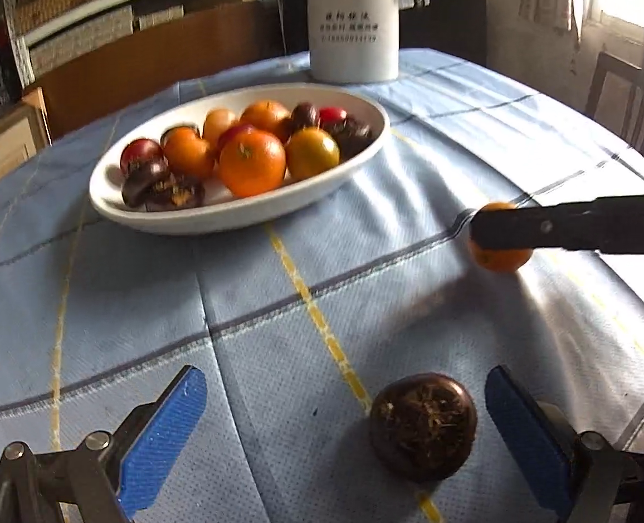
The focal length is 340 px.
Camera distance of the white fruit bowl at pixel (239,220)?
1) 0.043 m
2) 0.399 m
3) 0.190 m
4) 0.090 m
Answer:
3
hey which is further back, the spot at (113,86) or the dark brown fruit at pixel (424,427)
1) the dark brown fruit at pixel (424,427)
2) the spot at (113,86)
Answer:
2
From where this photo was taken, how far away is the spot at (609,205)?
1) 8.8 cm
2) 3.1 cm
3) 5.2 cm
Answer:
1
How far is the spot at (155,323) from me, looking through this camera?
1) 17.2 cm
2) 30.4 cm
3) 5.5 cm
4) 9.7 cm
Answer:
1
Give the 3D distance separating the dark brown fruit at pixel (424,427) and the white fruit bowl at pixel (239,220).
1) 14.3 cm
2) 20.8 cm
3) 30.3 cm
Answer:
1
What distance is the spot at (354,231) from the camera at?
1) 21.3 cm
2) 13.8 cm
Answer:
1
